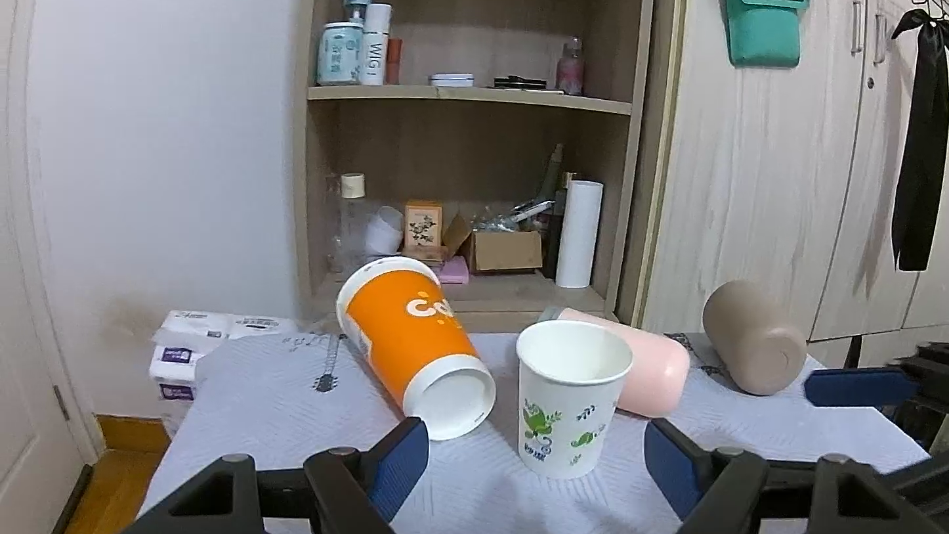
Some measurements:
The real width of the orange cup near x=415, y=354 is roughly 0.07 m.
In reality, the white paper cup near x=569, y=408 is 0.06 m wide.
The camera is separated from the orange cup near x=415, y=354 by 0.30 m.
Of the white paper cup near x=569, y=408 and the tan tumbler, the one farther from the camera is the tan tumbler.
The scene depth at the grey-clothed counter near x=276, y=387 is 0.34 m.
